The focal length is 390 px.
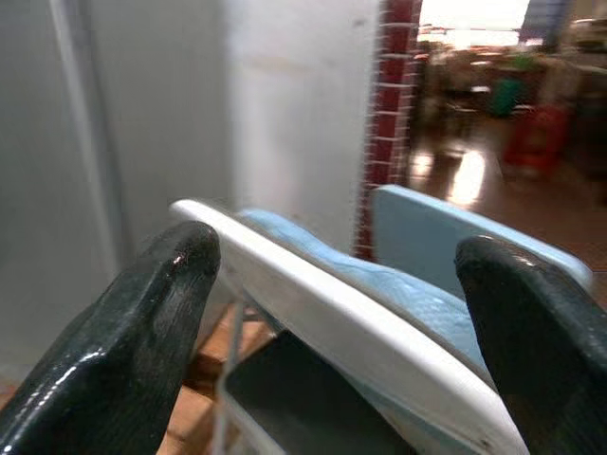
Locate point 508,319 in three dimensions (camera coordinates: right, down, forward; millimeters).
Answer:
(41, 20, 77)

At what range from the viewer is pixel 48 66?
446 millimetres

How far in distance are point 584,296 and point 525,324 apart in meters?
0.01

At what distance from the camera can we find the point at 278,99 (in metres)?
0.86

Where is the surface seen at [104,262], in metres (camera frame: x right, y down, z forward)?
(-0.298, 0.060, 0.576)

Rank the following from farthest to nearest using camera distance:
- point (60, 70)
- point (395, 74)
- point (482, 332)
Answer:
point (395, 74), point (60, 70), point (482, 332)

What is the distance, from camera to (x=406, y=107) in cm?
75.8

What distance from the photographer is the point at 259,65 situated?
33.46 inches

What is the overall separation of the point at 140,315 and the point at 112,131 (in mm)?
536

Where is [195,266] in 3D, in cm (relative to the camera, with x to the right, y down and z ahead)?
(-2.4, 1.0, 8.4)

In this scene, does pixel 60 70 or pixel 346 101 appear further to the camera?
pixel 346 101

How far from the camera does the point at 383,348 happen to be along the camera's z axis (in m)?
0.25

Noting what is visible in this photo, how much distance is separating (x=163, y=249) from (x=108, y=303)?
0.02 meters

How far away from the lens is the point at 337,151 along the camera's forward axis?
2.805ft

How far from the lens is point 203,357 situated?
907 mm

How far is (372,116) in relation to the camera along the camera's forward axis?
2.611ft

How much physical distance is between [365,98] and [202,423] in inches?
29.45

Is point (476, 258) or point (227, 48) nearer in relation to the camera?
point (476, 258)

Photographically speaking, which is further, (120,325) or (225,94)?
(225,94)

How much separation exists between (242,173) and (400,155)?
0.38 metres

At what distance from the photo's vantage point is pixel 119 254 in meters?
0.58

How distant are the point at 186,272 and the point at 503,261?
6.6 cm

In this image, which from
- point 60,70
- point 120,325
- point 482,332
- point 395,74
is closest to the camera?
point 120,325
